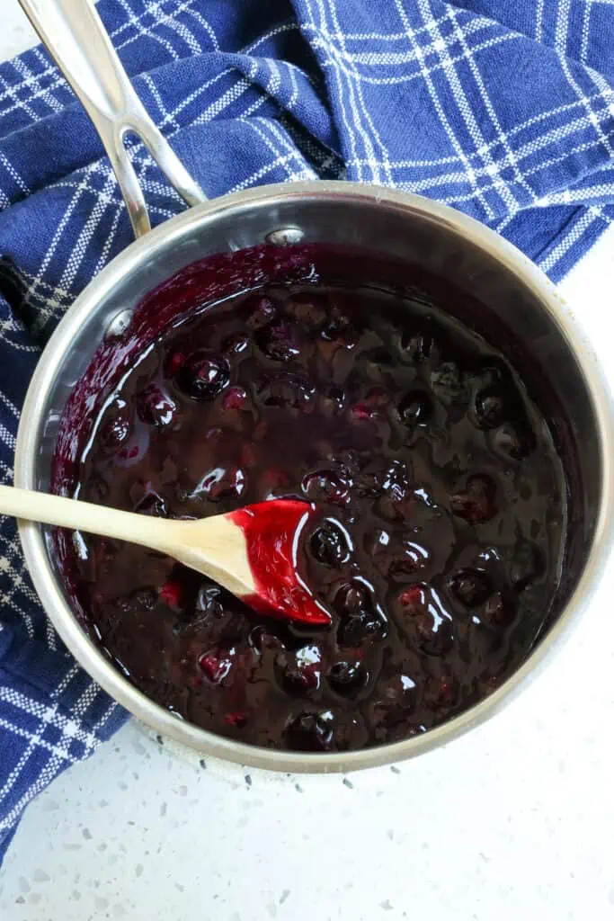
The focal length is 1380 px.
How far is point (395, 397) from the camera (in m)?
0.461
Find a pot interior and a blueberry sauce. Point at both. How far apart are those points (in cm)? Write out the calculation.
Pot interior: pixel (387, 252), depth ≈ 46.7 cm
Blueberry sauce: pixel (372, 485), depth ≈ 44.9 cm
Gap across the image ≈ 7.9 cm
Depth gap = 46.7 − 44.9 = 1.8 cm
Total distance = √(gap across the image² + depth gap²) = √(7.9² + 1.8²) = 8.1 cm
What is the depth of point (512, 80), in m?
0.526
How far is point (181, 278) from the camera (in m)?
0.467
